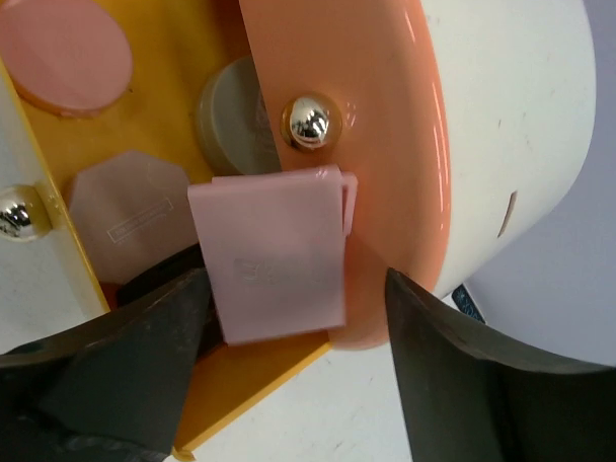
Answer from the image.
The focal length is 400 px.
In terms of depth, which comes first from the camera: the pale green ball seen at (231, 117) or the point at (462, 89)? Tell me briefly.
the point at (462, 89)
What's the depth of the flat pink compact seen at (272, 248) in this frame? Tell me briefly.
It's roughly 5.5 inches from the lens.
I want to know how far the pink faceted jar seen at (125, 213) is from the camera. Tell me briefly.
The depth is 7.1 inches.
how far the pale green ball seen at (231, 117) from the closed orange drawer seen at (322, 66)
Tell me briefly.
About 3.2 inches, straight-line.
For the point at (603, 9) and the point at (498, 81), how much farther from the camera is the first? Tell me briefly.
Depth difference is 5.0 inches.
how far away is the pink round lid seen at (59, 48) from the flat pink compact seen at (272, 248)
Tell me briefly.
Best guess: 5.1 inches.
